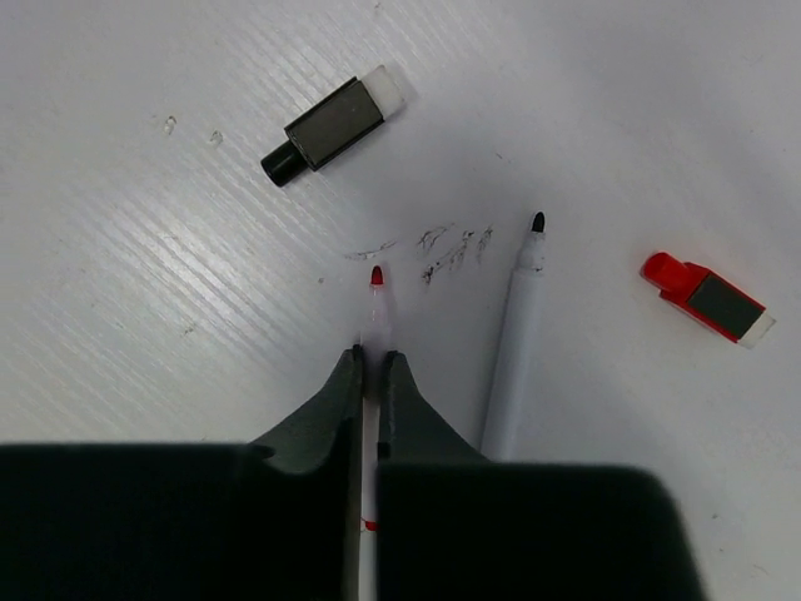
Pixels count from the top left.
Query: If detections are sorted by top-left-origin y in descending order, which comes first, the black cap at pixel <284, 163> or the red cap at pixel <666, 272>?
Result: The red cap
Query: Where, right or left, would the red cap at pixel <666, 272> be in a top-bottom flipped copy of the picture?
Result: Right
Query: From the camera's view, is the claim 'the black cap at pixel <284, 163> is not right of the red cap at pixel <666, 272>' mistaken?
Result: No
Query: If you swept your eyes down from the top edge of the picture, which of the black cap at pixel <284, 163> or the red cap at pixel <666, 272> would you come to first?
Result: The black cap
